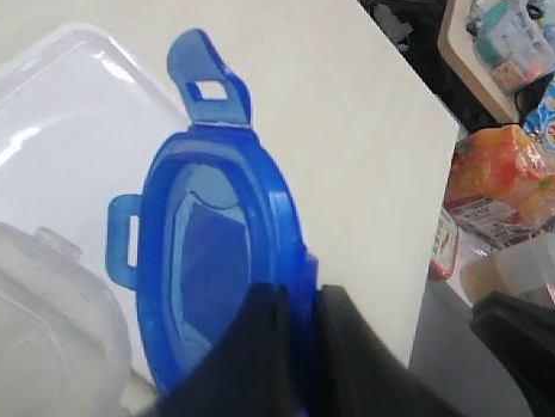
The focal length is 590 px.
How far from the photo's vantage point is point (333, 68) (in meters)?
0.660

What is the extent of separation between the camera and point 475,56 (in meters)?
1.033

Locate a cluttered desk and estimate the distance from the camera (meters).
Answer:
(524, 47), 1.014 meters

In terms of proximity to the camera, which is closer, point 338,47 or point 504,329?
point 504,329

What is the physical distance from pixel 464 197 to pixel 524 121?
0.830 feet

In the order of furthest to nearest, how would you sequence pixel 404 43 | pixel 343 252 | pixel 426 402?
pixel 404 43, pixel 343 252, pixel 426 402

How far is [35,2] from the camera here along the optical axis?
0.429 m

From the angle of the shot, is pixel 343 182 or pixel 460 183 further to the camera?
pixel 460 183

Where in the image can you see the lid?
(208,263)

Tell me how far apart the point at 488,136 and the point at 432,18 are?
1304 millimetres

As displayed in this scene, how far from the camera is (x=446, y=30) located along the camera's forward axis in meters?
1.013

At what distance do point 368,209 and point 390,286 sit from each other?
0.267 ft

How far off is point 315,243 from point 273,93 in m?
0.154

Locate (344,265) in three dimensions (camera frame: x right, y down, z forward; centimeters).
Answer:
(6.1, 5.2, 53.6)

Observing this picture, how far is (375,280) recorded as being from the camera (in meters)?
0.558

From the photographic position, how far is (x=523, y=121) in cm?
102.5

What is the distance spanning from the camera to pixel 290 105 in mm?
579

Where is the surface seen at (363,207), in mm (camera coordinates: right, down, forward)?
(87, -1, 592)

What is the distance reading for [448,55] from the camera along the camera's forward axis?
1.000 m
